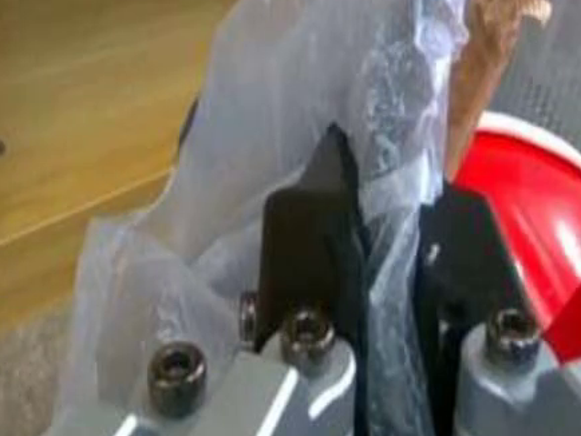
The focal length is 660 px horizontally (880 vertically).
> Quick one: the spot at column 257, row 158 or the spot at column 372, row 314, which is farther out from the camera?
The spot at column 257, row 158, it's more distant.
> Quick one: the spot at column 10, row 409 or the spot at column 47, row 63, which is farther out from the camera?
The spot at column 47, row 63, it's more distant.
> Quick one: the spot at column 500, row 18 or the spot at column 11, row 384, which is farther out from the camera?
The spot at column 11, row 384, it's more distant.
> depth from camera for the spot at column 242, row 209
Roughly 15.4cm.
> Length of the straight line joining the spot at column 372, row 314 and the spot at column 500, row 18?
The distance is about 7.2cm.
